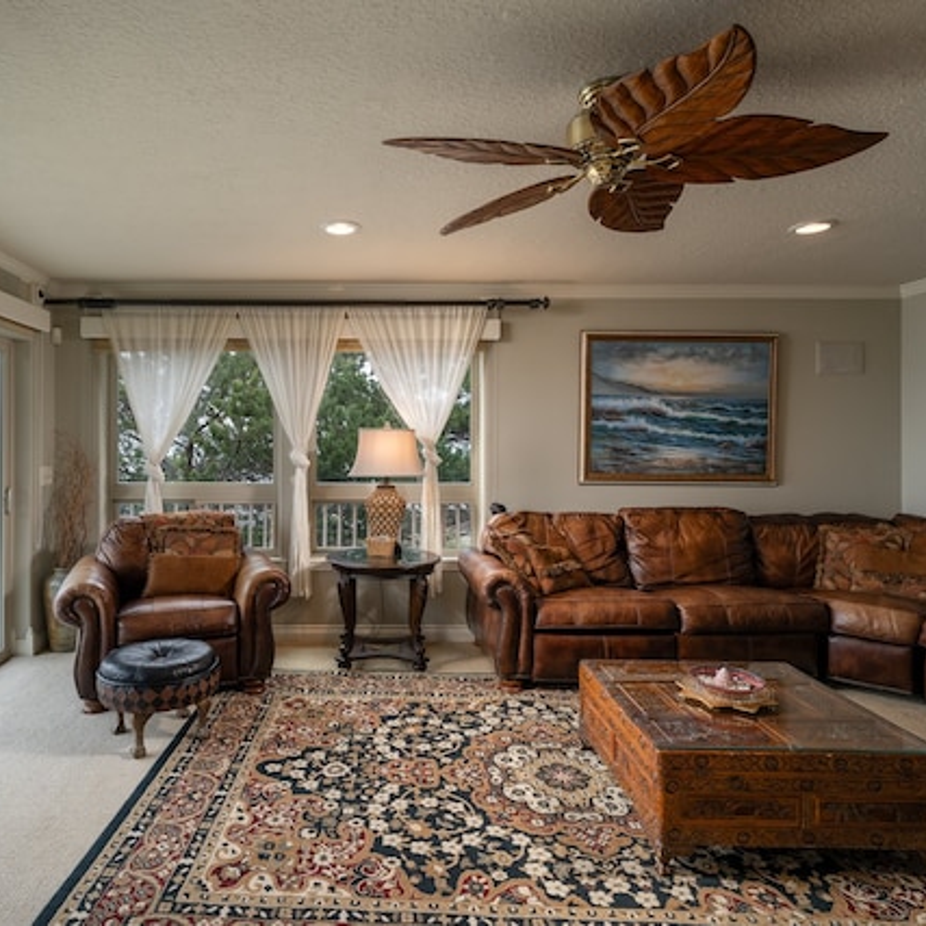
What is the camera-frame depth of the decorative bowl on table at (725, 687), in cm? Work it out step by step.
Opposite edges: (675, 684), (776, 696)
True span parallel to the image plane: about 36.7 cm
Apparent span = sqrt((776 - 675)^2 + (696 - 684)^2) = 102 px
Focal length: about 610 px
Distance = focal length * true span / apparent span = 610 * 36.7 / 102 = 219.5 cm
